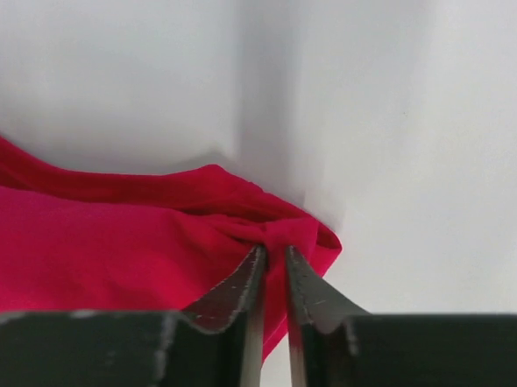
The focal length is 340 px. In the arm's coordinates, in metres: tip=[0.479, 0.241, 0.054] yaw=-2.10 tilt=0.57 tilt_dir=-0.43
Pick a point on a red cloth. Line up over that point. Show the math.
Red cloth: at (93, 241)
Going straight down, the gripper lands at: (275, 245)
Error right in the image ~ -0.082 m
Error up in the image ~ 0.003 m
Image right, in the arm's axes = (cos(yaw), sin(yaw)) = (cos(-2.10), sin(-2.10)) = (-0.505, -0.863)
Image up, in the arm's axes = (-sin(yaw), cos(yaw)) = (0.863, -0.505)
Move = error right * image right + error up * image up = -0.082 * (-0.505, -0.863) + 0.003 * (0.863, -0.505) = (0.044, 0.069) m
Goal = tip + move = (0.479, 0.241) + (0.044, 0.069) = (0.523, 0.310) m
Length of the move = sqrt(0.044**2 + 0.069**2) = 0.082 m
Lined up to begin with (within 0.02 m)? 0.082 >= 0.02, so no
